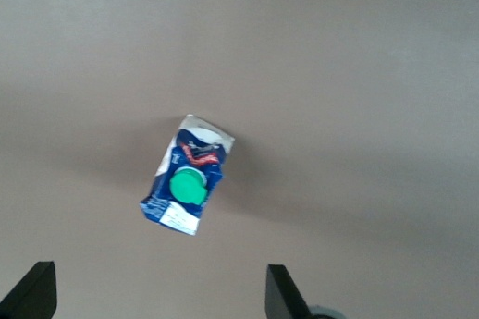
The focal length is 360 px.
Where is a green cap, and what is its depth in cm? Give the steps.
Pixel: (187, 183)
Opposite edges: (186, 203), (190, 167)
Size in the image = sqrt((190 - 186)^2 + (203 - 167)^2) = 36 px
Real size: about 3.4 cm
Depth = focal length * real size / size in the image = 360 * 3.4 / 36 = 34.0 cm
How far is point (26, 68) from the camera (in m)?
0.547
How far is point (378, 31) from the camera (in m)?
0.459
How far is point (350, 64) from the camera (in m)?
0.473
